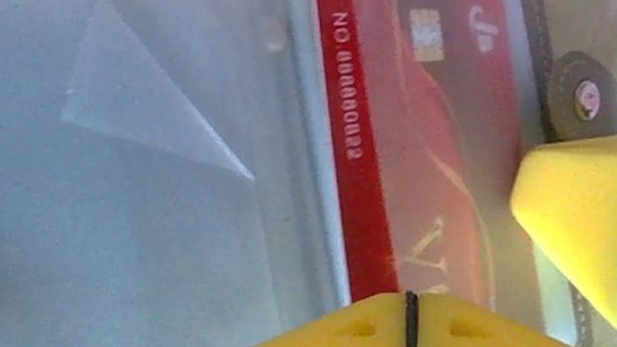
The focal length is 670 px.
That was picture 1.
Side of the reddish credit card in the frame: right.
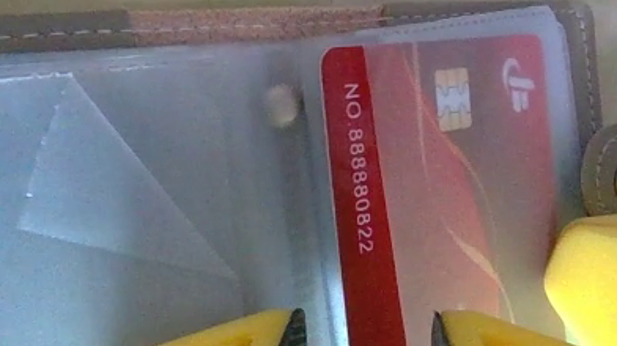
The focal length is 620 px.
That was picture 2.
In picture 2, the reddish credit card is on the right.
